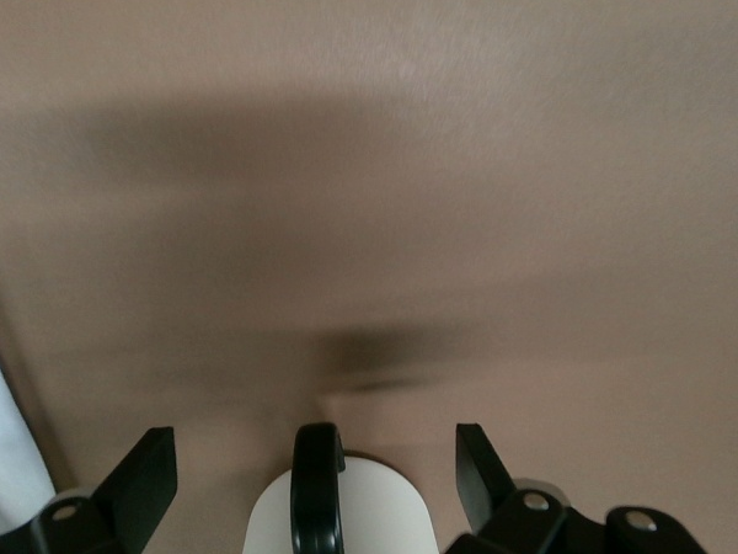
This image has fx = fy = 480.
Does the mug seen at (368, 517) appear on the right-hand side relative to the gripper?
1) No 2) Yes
2
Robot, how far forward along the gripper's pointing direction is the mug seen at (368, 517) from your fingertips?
20 mm.
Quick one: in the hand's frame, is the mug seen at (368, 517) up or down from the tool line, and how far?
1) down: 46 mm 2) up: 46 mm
1
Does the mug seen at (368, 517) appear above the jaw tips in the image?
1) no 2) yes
1
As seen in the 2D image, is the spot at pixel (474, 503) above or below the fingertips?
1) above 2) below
2
